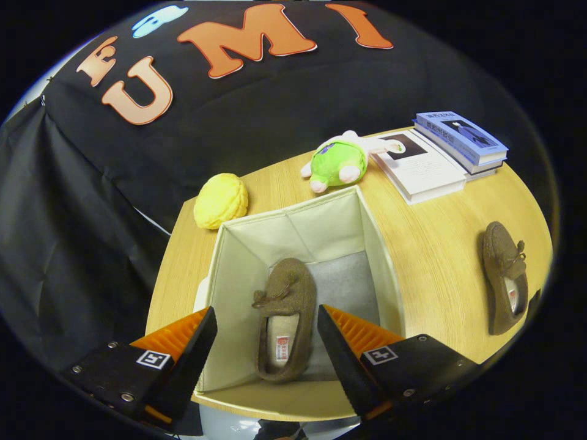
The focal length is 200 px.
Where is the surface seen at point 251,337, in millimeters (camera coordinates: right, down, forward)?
(-55, 198, 242)

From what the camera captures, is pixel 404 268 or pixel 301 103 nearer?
pixel 404 268

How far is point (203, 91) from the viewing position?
1.559 ft

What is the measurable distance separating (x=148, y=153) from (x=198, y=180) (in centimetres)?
26.6

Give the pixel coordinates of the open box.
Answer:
(381, 256)

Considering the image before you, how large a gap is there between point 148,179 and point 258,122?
57.2cm

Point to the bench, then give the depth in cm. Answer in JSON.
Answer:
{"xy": [438, 244], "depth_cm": 28.4}

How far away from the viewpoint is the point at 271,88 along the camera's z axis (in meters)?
0.499

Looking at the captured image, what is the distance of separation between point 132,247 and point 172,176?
1.369ft

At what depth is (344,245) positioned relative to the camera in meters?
0.305

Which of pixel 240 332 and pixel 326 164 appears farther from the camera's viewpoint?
pixel 326 164

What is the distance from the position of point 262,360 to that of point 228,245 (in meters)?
0.209

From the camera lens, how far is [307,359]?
22.3 cm

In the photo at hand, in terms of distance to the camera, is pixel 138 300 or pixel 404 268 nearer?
pixel 404 268

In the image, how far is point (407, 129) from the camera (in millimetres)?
497

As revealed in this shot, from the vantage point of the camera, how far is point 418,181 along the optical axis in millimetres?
347

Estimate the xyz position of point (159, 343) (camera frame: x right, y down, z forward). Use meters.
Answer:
(-0.070, 0.077, 0.070)

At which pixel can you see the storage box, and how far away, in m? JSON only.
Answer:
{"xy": [236, 269], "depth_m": 0.257}

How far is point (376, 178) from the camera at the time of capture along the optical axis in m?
0.448

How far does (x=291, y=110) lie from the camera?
1.866 ft

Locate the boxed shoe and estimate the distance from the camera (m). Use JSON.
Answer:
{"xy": [291, 287], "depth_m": 0.291}
